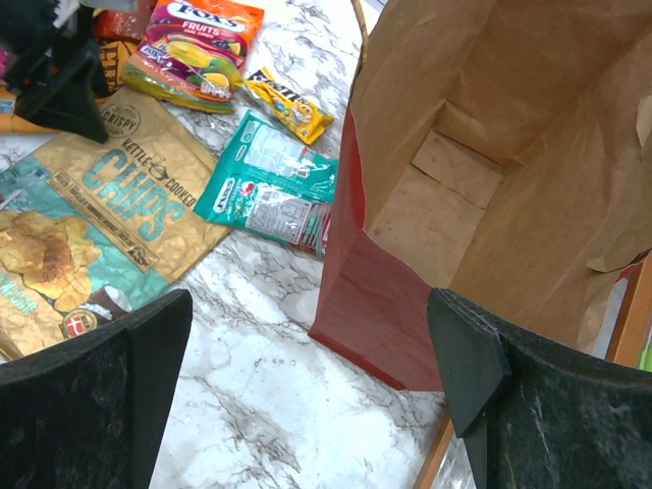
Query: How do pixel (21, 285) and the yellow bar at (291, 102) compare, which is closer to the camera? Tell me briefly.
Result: Pixel (21, 285), it seems.
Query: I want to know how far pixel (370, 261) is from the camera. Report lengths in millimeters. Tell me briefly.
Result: It's 196 millimeters away.
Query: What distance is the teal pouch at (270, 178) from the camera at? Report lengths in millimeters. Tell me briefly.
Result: Roughly 437 millimeters.
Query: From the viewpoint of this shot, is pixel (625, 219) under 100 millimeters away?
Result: No.
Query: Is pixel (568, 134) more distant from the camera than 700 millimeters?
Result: No.
